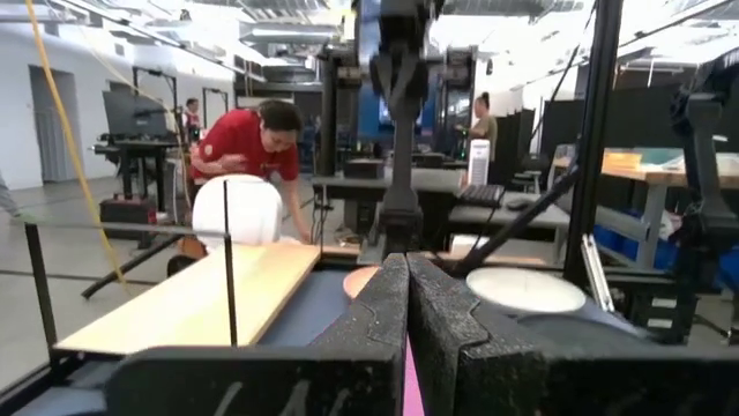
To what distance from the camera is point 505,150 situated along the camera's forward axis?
479.1 cm

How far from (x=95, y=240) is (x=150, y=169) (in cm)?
84.7

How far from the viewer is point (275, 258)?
2.275 feet

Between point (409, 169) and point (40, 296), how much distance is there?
0.595m

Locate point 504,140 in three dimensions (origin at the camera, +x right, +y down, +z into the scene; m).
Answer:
(1.696, -0.920, 4.819)

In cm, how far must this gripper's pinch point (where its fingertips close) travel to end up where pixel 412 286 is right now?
2.2

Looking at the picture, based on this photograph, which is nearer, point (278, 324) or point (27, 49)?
point (278, 324)

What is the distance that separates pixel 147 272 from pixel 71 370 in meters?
2.771

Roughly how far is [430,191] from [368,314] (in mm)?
1018

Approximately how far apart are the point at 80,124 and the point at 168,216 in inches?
88.05

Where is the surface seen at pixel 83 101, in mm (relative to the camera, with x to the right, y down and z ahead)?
(-3688, -1412, 4720)

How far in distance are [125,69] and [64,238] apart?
233.8 cm

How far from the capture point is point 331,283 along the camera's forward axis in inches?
27.34

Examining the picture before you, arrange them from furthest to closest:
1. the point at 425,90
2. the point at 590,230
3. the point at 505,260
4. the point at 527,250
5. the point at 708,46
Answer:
the point at 708,46
the point at 527,250
the point at 505,260
the point at 590,230
the point at 425,90

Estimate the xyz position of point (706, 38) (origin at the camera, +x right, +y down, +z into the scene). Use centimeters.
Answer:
(386.8, -200.6, 429.9)

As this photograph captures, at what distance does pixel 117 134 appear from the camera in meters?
3.568

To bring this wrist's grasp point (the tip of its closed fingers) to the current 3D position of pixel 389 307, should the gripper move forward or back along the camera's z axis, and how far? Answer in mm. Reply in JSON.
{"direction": "back", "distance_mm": 37}

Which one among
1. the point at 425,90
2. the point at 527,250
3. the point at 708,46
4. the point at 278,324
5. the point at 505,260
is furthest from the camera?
the point at 708,46

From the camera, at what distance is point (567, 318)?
1.792 feet

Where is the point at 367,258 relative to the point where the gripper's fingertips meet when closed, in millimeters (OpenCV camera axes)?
(-20, 79, 685)

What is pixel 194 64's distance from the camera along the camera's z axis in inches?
188.71

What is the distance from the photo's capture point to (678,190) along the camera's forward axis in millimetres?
2073

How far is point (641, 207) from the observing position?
230.3cm

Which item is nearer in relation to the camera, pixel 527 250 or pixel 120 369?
pixel 120 369

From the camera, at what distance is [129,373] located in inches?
1.34

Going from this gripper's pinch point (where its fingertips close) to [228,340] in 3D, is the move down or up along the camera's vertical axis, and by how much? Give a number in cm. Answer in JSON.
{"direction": "down", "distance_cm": 12.3}

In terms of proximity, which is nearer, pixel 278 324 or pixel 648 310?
pixel 278 324
